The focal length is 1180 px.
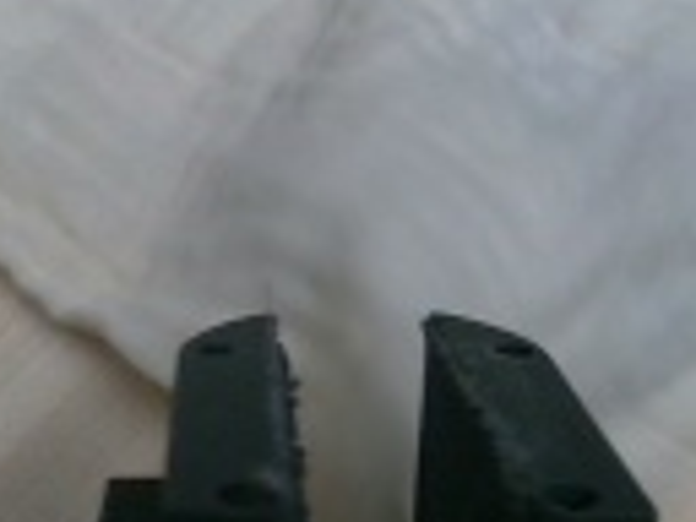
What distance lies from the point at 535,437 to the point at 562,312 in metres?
0.067

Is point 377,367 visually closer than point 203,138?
Yes

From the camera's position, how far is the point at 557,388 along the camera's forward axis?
9.3cm

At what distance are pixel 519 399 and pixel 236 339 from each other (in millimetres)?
25

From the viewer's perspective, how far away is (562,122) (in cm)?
16.3

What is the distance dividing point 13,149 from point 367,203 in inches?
1.82

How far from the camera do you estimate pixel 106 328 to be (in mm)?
144

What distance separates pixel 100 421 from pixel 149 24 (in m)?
0.056

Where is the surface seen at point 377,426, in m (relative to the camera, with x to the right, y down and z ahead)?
(0.003, 0.018, 0.129)

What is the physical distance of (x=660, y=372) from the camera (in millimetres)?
152

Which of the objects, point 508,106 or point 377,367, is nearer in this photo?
point 377,367

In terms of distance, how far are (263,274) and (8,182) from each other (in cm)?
3.5

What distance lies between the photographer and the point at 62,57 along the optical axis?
0.157m

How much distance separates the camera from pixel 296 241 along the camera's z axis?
145 mm

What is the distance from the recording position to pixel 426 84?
0.529ft

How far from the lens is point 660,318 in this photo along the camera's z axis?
0.155 metres

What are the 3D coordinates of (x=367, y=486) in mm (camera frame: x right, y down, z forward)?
(2, 24, 125)

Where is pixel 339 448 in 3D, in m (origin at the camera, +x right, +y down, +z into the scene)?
(-0.001, 0.020, 0.127)

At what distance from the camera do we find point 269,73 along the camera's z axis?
161 millimetres

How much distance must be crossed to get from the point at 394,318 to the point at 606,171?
42 mm
